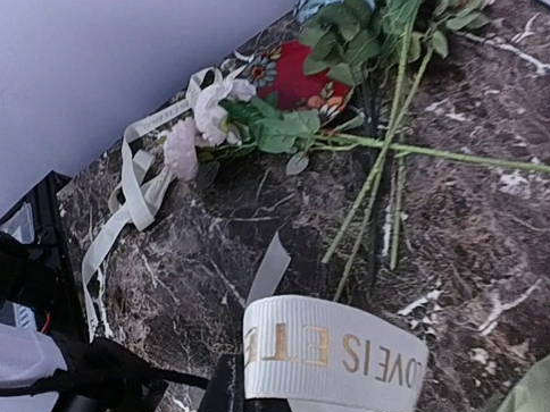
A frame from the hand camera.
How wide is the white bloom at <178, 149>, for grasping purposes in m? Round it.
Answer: 0.03m
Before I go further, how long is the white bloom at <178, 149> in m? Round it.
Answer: 0.06m
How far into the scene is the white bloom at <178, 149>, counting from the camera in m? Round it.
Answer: 0.42m
